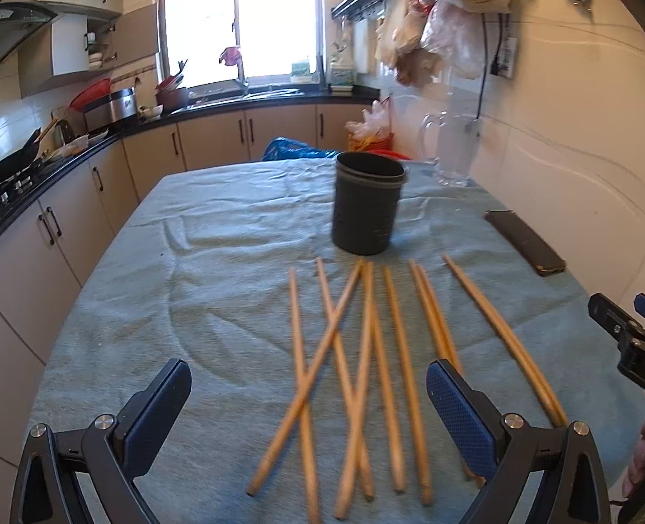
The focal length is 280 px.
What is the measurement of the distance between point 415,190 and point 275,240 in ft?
0.938

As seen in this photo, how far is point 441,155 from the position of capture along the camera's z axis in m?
0.508

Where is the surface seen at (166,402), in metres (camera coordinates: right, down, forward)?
(-0.056, 0.050, 0.079)

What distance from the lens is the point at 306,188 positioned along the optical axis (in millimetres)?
464

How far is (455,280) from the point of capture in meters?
0.290

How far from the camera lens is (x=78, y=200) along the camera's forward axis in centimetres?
81.1

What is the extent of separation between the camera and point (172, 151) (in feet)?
4.177

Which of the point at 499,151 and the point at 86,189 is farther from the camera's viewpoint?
the point at 86,189

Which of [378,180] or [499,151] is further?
[499,151]

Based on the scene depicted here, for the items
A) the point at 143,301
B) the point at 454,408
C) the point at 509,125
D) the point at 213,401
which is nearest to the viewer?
the point at 454,408

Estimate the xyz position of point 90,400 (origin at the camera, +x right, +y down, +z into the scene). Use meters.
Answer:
(-0.197, 0.114, 0.152)

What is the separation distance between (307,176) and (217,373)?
0.406 meters

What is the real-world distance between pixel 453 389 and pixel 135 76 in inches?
88.78

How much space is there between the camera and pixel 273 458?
0.138m

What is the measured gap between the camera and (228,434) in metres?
0.157

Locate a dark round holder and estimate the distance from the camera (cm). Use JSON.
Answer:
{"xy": [366, 208], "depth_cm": 28.2}

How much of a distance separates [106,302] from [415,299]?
0.337m

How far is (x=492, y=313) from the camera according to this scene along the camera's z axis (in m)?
0.246
